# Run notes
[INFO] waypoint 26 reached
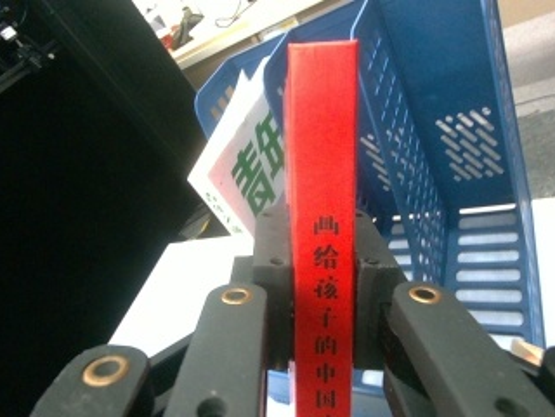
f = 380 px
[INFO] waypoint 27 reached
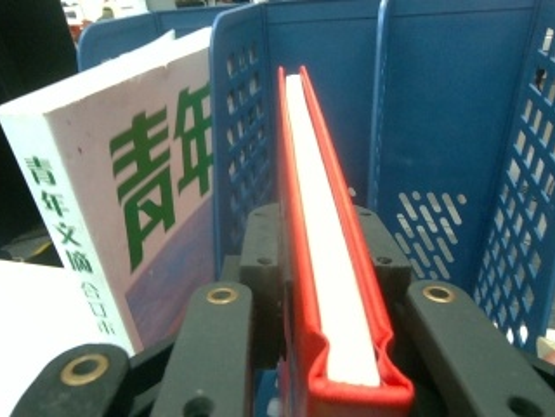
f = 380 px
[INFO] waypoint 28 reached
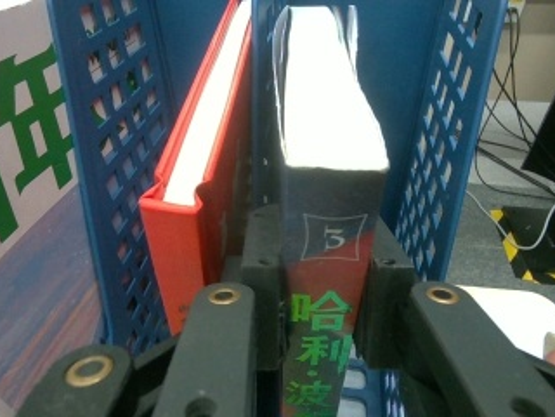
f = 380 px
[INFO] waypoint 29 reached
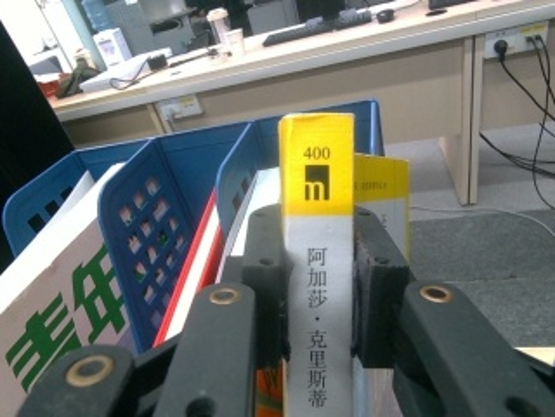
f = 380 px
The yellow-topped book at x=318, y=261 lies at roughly 3.4 inches from the camera.
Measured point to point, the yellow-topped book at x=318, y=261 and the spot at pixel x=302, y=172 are 0.8 inches apart.
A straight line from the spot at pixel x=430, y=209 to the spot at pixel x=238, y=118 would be 34.9 inches long.
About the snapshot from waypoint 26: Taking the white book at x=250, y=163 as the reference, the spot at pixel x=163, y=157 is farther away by 55.7 inches.
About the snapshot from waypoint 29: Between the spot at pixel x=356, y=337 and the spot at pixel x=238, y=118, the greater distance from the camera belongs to the spot at pixel x=238, y=118.
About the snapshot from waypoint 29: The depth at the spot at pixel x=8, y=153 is 52.1 inches.
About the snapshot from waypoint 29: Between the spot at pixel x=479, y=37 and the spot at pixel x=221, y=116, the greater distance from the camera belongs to the spot at pixel x=221, y=116.
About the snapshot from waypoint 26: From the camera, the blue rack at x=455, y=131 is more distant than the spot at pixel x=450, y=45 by 2.3 inches.
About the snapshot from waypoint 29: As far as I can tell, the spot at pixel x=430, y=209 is 62.9 inches from the camera.
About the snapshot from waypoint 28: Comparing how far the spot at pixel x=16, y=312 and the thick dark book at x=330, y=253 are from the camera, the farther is the spot at pixel x=16, y=312.
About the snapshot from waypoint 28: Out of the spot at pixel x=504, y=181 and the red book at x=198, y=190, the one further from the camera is the spot at pixel x=504, y=181.
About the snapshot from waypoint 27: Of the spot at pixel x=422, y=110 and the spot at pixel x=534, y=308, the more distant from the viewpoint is the spot at pixel x=422, y=110.
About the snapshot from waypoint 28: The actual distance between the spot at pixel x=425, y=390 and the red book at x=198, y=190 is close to 2.2 inches.
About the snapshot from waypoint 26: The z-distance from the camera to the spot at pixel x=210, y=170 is 10.1 inches.
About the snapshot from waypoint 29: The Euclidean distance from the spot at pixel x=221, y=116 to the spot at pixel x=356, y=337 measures 59.0 inches.
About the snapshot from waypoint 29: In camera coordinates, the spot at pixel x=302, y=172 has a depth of 3.3 inches.
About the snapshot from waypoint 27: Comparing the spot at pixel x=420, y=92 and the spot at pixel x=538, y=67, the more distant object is the spot at pixel x=420, y=92.
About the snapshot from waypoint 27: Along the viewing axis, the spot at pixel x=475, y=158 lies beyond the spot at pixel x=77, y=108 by 6.0 inches.
